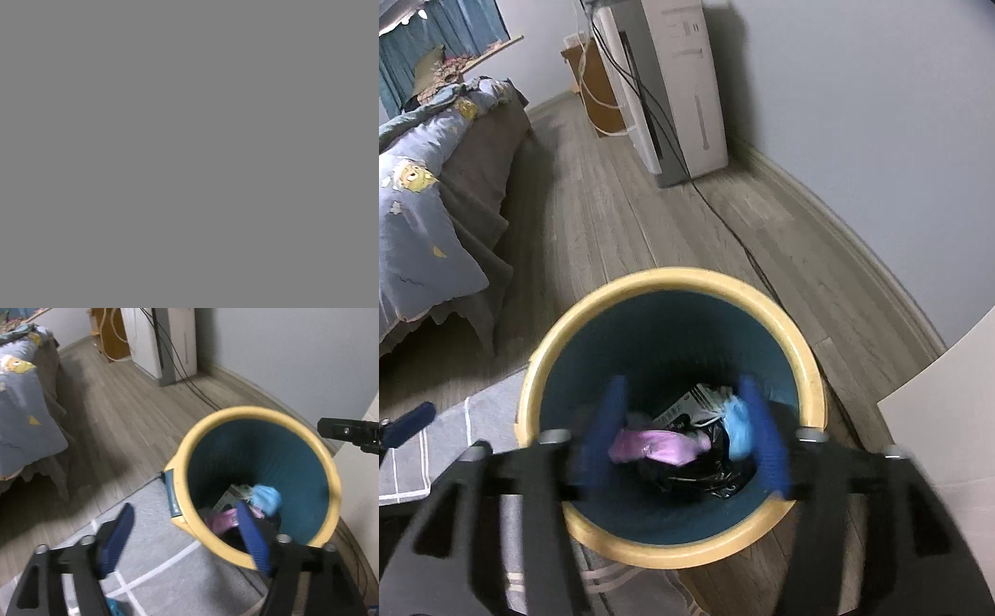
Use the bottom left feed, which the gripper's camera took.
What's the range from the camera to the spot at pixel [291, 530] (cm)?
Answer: 28.3 centimeters
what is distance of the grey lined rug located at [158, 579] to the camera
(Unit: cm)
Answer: 17.7 centimeters
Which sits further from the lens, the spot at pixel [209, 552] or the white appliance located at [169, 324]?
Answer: The white appliance located at [169, 324]
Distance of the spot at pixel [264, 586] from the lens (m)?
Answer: 0.162 meters
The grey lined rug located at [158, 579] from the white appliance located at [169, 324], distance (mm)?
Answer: 825 millimeters
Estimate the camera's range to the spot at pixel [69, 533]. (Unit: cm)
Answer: 41.8 centimeters
